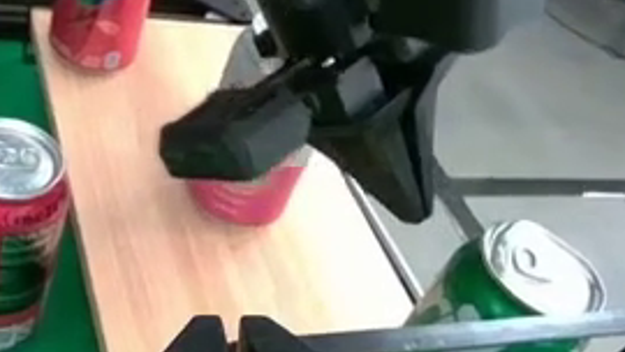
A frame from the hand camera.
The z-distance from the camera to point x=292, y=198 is 50 cm.
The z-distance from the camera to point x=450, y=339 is 27 cm.
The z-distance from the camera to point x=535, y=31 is 315 cm.
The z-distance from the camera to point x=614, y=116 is 282 cm.
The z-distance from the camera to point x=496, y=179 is 226 cm.
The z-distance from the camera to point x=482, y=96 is 262 cm.
